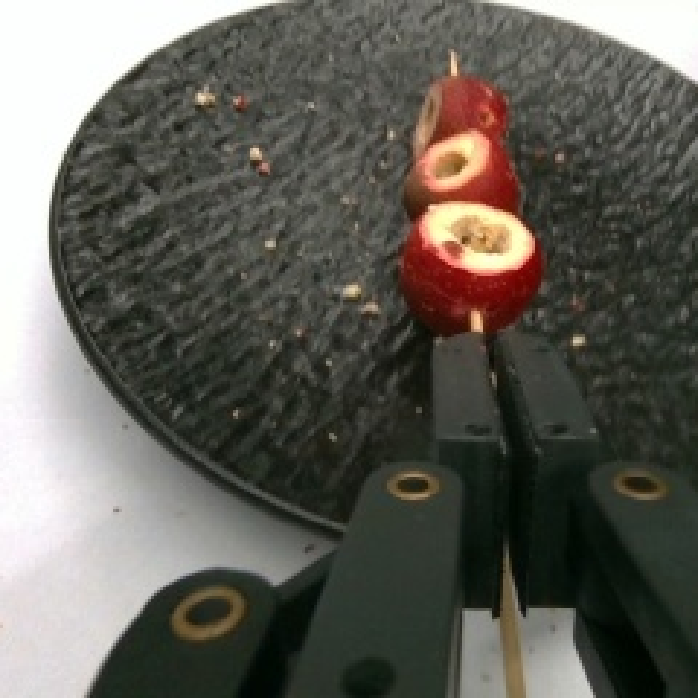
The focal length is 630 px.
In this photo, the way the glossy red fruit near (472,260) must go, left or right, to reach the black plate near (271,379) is left.
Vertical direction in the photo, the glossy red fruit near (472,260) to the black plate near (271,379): down.
